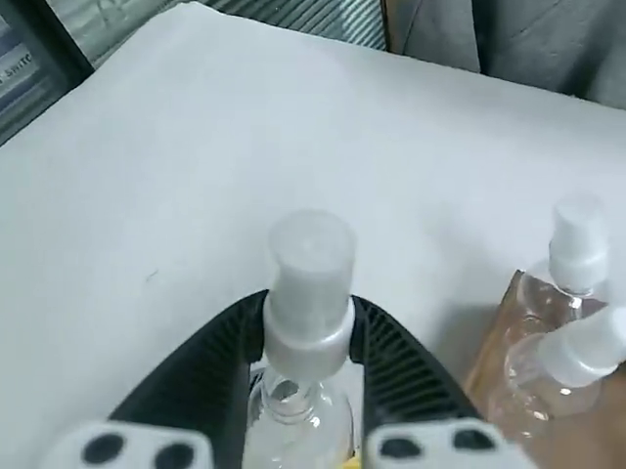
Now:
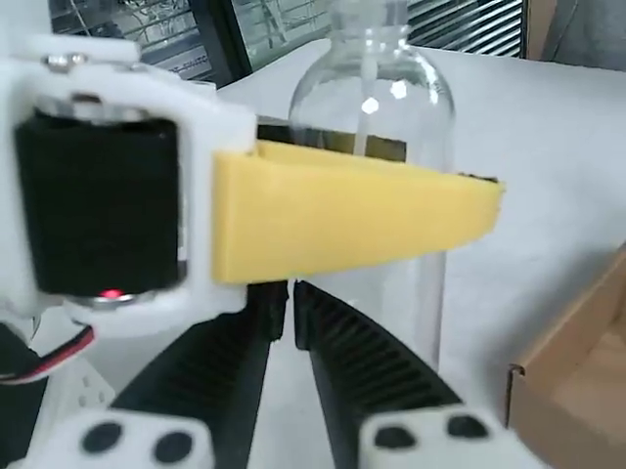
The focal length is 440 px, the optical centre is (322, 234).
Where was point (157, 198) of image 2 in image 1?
out of view
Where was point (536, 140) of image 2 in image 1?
[430, 117]
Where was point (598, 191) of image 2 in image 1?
[485, 188]
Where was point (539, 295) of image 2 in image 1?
[439, 322]
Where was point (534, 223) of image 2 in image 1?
[432, 234]
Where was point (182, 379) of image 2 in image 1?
on the gripper
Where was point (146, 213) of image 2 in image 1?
out of view
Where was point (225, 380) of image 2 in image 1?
on the gripper
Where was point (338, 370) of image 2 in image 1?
on the gripper
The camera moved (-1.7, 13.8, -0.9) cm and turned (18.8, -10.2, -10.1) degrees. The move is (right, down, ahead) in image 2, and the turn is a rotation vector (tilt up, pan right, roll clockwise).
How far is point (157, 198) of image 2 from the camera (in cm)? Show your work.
Match in image 1: out of view, so can't triangulate
Depth ≈ 7.8 cm
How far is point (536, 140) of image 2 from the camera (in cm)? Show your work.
Match in image 1: (430, 117)
Lens distortion: small
Corrected for the turn = (430, 117) rotated by (-18.8, 10.2, 10.1) degrees = (521, 290)
Shift in y = 290 − 140 = 150 px
Pixels from centre = 290 − 234 = 56 px
Depth = (focal length × move down − pixels from centre × move ahead) / shift = (440 × 13.8 − 56 × (-0.9)) / 150 = (6072 − (-50.4)) / 150 = 6122.4 / 150 = 40.8 cm
